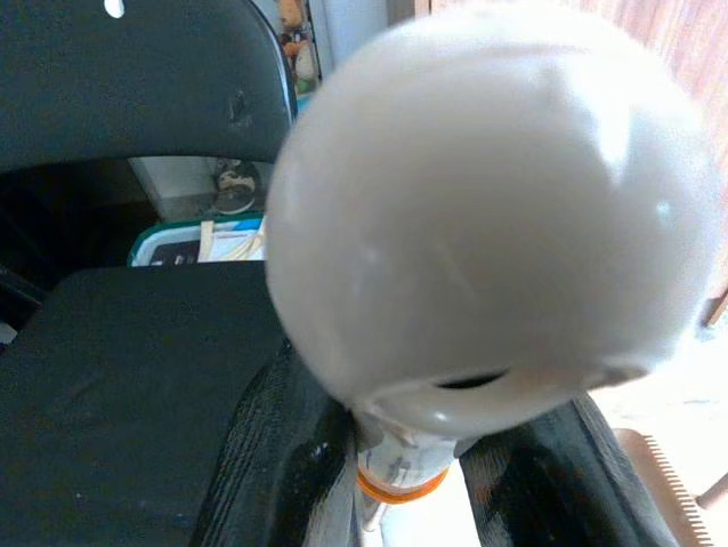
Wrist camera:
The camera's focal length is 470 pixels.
Which lies at the greater depth: the point at column 54, row 425 or the point at column 583, row 318? It would be the point at column 54, row 425.
Please give distance of the point at column 249, row 114 from the point at column 526, row 110. They're about 42.9 centimeters apart.
does the point at column 555, row 214 sit closer to the lens than the point at column 249, row 114 does Yes
Range to the point at column 445, row 227? The point at column 445, row 227 sits about 6.2 centimeters away.
